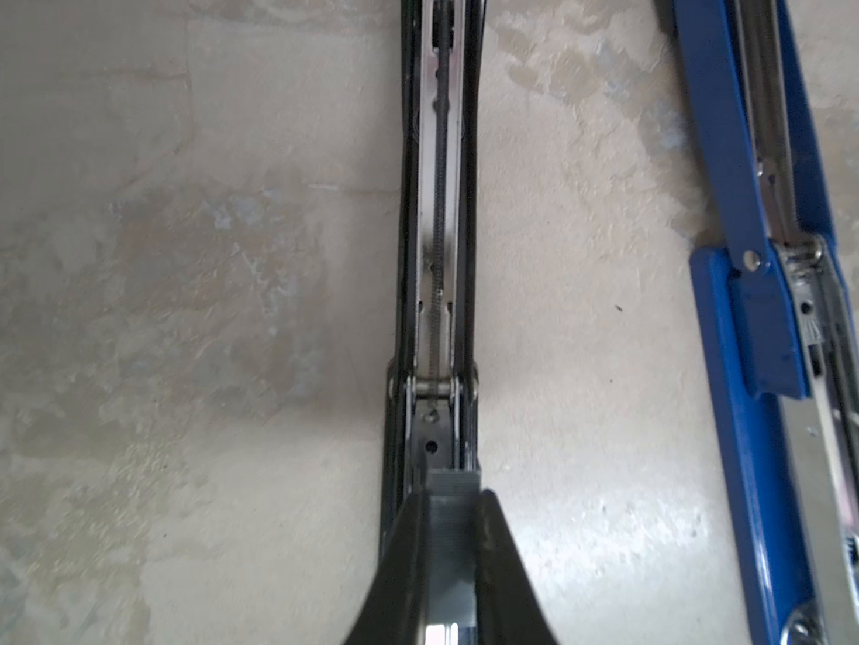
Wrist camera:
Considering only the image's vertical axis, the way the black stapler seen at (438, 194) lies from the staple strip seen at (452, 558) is up.
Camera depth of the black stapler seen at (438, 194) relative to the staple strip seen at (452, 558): farther.
